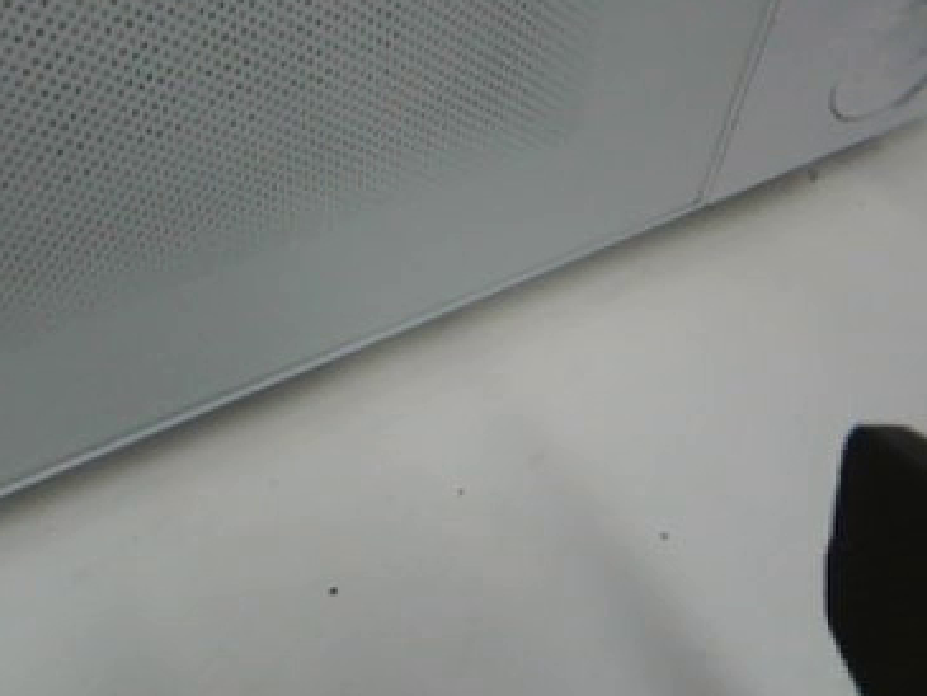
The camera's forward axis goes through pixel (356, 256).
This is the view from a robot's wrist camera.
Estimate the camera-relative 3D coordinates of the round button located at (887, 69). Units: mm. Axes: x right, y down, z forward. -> (124, -43, 293)
